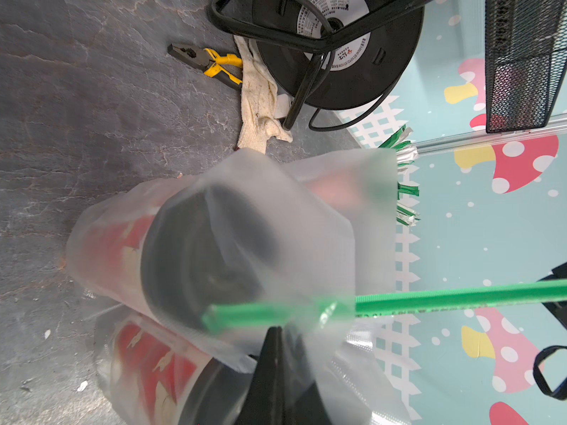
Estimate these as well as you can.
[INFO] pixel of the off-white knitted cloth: [258, 100]
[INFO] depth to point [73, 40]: 225 millimeters
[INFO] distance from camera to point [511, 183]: 685 millimeters
